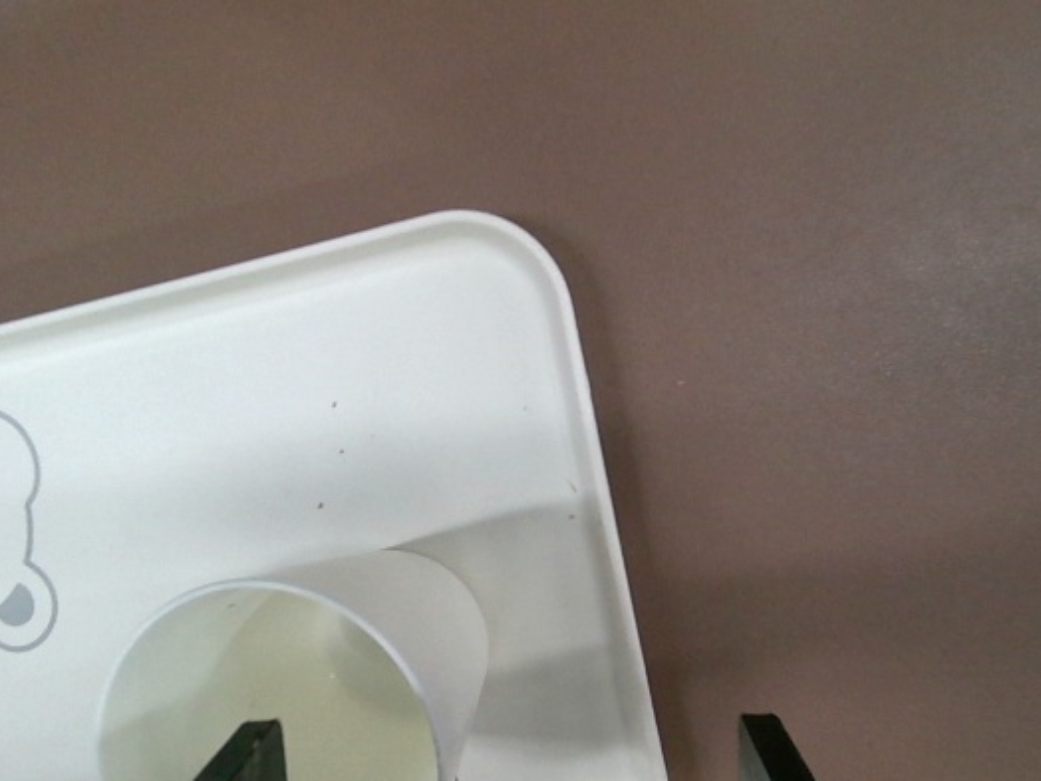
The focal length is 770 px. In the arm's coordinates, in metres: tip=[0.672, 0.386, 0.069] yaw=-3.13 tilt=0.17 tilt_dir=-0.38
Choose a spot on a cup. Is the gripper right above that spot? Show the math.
Cup: pixel (380, 684)
Spot straight below the gripper: (560, 640)
Error right in the picture: about -0.054 m
Error up in the picture: about -0.014 m
Picture right, in the arm's axes = (cos(yaw), sin(yaw)) = (cos(-3.13), sin(-3.13)) = (-1.000, -0.012)
Picture up, in the arm's axes = (-sin(yaw), cos(yaw)) = (0.012, -1.000)
Move = error right * picture right + error up * picture up = -0.054 * (-1.000, -0.012) + (-0.014) * (0.012, -1.000) = (0.054, 0.015) m
Target = tip + move = (0.672, 0.386) + (0.054, 0.015) = (0.726, 0.401) m
Length of the move = sqrt(0.054^2 + 0.015^2) = 0.056 m
Lined up (within 0.02 m)? 0.056 >= 0.02, so no
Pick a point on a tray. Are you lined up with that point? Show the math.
Tray: pixel (374, 388)
Spot straight below the gripper: (560, 640)
Error right in the picture: about -0.055 m
Error up in the picture: about 0.076 m
Picture right, in the arm's axes = (cos(yaw), sin(yaw)) = (cos(-3.13), sin(-3.13)) = (-1.000, -0.012)
Picture up, in the arm's axes = (-sin(yaw), cos(yaw)) = (0.012, -1.000)
Move = error right * picture right + error up * picture up = -0.055 * (-1.000, -0.012) + 0.076 * (0.012, -1.000) = (0.056, -0.075) m
Target = tip + move = (0.672, 0.386) + (0.056, -0.075) = (0.728, 0.311) m
Length of the move = sqrt(0.056^2 + (-0.075)^2) = 0.094 m
Lined up (within 0.02 m)? 0.094 >= 0.02, so no
